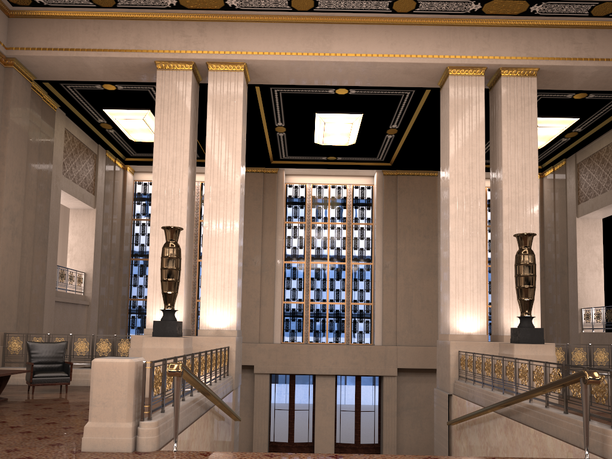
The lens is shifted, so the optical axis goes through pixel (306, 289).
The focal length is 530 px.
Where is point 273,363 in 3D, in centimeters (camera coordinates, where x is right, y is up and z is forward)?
(-101, -226, 1628)

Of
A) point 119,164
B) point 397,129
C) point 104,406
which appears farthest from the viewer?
point 119,164

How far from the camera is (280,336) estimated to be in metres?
16.8

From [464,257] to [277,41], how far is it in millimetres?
5547

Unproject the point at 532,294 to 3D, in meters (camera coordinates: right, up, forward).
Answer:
(3.73, -0.08, 8.68)

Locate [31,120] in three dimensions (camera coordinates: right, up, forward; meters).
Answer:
(-5.93, 3.66, 11.36)

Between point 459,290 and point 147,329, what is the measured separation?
19.6ft

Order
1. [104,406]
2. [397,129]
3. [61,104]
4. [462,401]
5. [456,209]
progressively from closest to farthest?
[104,406]
[462,401]
[456,209]
[61,104]
[397,129]

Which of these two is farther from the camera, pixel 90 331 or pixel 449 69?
pixel 90 331

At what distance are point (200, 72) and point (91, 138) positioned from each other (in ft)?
17.9

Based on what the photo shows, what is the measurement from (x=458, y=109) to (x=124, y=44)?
6659 mm

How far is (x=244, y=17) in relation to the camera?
1029 cm

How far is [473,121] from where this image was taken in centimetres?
1033

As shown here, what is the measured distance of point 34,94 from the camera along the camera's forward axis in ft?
37.7

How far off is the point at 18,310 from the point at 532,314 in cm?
1036

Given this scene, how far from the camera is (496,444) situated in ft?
24.1

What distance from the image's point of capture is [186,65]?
1041 cm

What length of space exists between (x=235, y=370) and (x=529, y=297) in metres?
5.29

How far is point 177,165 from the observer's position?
10.3 m

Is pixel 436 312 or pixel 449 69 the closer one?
pixel 449 69

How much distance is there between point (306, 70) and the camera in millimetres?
10661

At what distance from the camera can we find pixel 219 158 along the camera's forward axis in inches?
404
